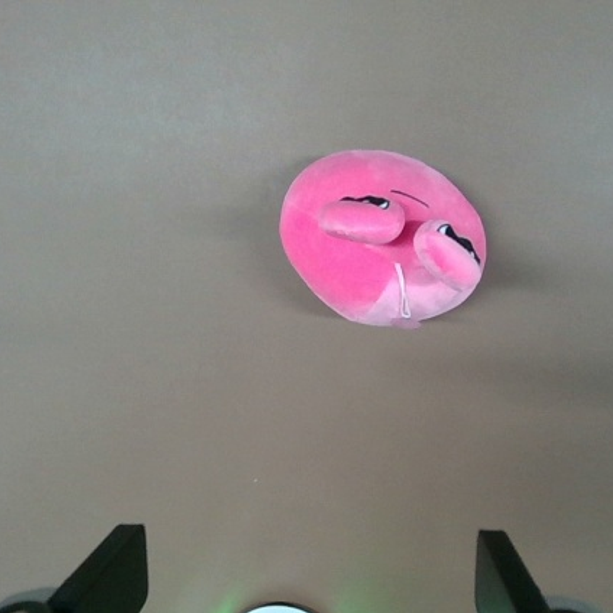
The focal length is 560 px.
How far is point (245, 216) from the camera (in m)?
0.567
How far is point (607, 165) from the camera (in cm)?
54.6
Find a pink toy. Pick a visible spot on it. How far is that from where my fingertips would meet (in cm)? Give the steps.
Where the fingertips would meet: at (311, 564), depth ≈ 16.4 cm
Pink toy: at (382, 237), depth ≈ 39.6 cm
Ahead = object depth - fingertip depth = 39.6 - 16.4 = 23.2 cm
Right of the fingertips ≈ 3.5 cm
Down from the fingertips ≈ -14.4 cm
Total distance = √(ahead² + right² + down²) = √(23.2² + 3.5² + (-14.4)²) = 27.5 cm
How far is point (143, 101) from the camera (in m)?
0.539
